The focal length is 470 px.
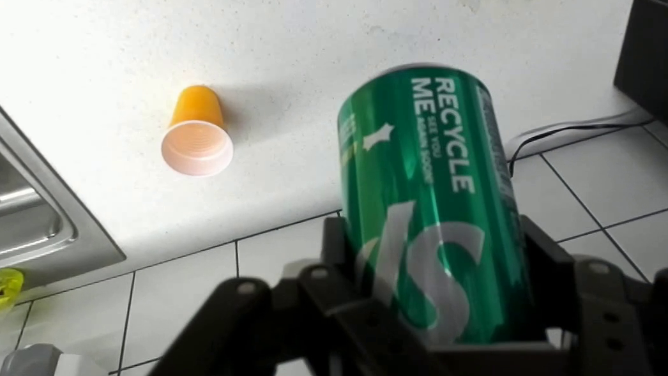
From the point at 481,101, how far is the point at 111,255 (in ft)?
2.794

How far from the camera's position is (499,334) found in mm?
117

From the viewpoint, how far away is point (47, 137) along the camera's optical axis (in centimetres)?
68.2

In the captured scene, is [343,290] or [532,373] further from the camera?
[343,290]

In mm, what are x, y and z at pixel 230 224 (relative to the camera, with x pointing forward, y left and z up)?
(866, 191, -67)

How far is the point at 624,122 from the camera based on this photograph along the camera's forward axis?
0.881m

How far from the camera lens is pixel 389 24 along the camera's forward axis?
2.178 ft

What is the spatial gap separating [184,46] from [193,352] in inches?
23.90

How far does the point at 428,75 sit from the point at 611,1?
724mm

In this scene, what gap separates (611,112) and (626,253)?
0.944ft

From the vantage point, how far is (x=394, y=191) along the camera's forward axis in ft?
0.444

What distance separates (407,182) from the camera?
0.135 meters

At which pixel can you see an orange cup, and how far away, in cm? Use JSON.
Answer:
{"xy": [194, 134], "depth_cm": 63.2}

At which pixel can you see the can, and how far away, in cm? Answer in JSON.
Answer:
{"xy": [426, 184], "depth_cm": 13.2}

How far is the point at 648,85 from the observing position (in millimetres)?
735

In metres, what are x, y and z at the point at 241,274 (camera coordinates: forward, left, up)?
(0.837, 0.166, -0.156)

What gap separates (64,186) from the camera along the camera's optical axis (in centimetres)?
74.1

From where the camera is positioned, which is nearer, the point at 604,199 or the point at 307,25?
the point at 307,25

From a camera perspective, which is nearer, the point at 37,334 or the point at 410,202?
the point at 410,202
